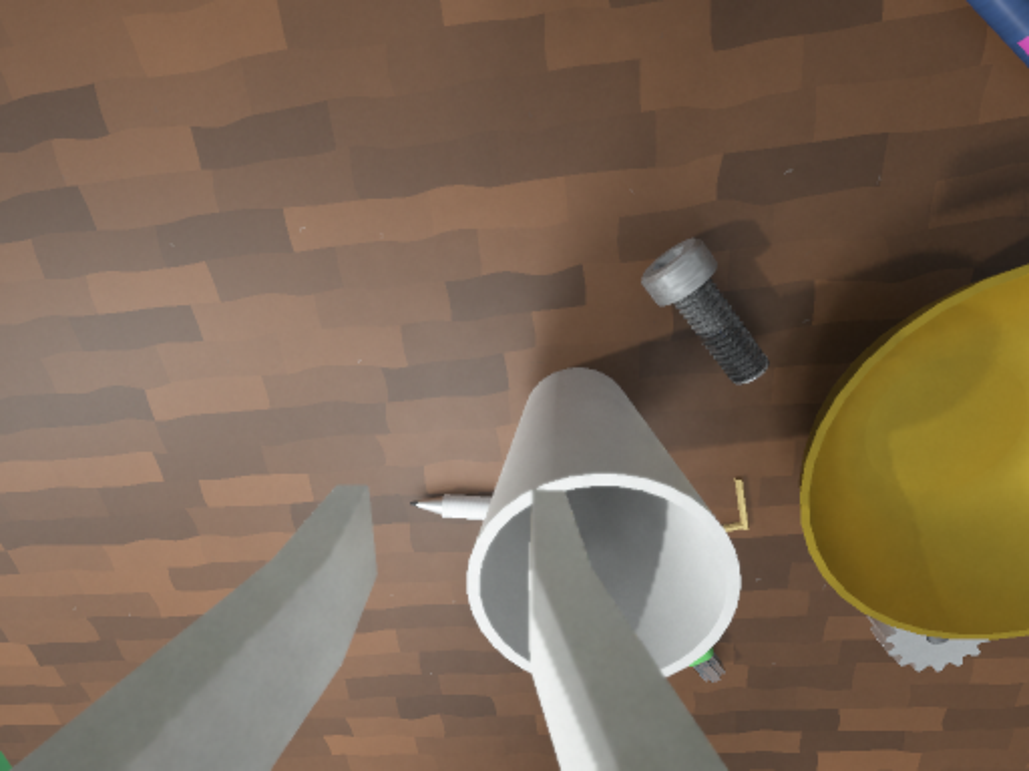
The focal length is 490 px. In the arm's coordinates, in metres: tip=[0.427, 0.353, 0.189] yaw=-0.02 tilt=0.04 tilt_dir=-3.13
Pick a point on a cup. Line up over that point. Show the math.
Cup: pixel (613, 525)
Going straight down, the gripper lands at: (510, 327)
Offset right in the image ≈ 0.041 m
Offset up in the image ≈ -0.060 m
Image right, in the arm's axes = (cos(yaw), sin(yaw)) = (cos(-0.02), sin(-0.02)) = (1.000, -0.020)
Image up, in the arm's axes = (-sin(yaw), cos(yaw)) = (0.020, 1.000)
Move = offset right * image right + offset up * image up = 0.041 * (1.000, -0.020) + (-0.060) * (0.020, 1.000) = (0.040, -0.061) m
Goal = tip + move = (0.427, 0.353) + (0.040, -0.061) = (0.467, 0.292) m
Distance to move = sqrt(0.040^2 + (-0.061)^2) = 0.073 m
Already lined up (within 0.02 m)? 0.073 >= 0.02, so no
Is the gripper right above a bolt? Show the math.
Bolt: pixel (704, 308)
Going straight down, the gripper lands at: (510, 327)
Offset right in the image ≈ 0.071 m
Offset up in the image ≈ 0.013 m
Image right, in the arm's axes = (cos(yaw), sin(yaw)) = (cos(-0.02), sin(-0.02)) = (1.000, -0.020)
Image up, in the arm's axes = (-sin(yaw), cos(yaw)) = (0.020, 1.000)
Move = offset right * image right + offset up * image up = 0.071 * (1.000, -0.020) + 0.013 * (0.020, 1.000) = (0.071, 0.012) m
Goal = tip + move = (0.427, 0.353) + (0.071, 0.012) = (0.498, 0.365) m
Distance to move = sqrt(0.071^2 + 0.012^2) = 0.072 m
Lined up (within 0.02 m)? 0.072 >= 0.02, so no
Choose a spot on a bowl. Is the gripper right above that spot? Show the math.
Bowl: pixel (931, 468)
Going straight down, the gripper lands at: (510, 327)
Offset right in the image ≈ 0.180 m
Offset up in the image ≈ -0.055 m
Image right, in the arm's axes = (cos(yaw), sin(yaw)) = (cos(-0.02), sin(-0.02)) = (1.000, -0.020)
Image up, in the arm's axes = (-sin(yaw), cos(yaw)) = (0.020, 1.000)
Move = offset right * image right + offset up * image up = 0.180 * (1.000, -0.020) + (-0.055) * (0.020, 1.000) = (0.179, -0.059) m
Goal = tip + move = (0.427, 0.353) + (0.179, -0.059) = (0.606, 0.294) m
Distance to move = sqrt(0.179^2 + (-0.059)^2) = 0.188 m
Lined up (within 0.02 m)? 0.188 >= 0.02, so no
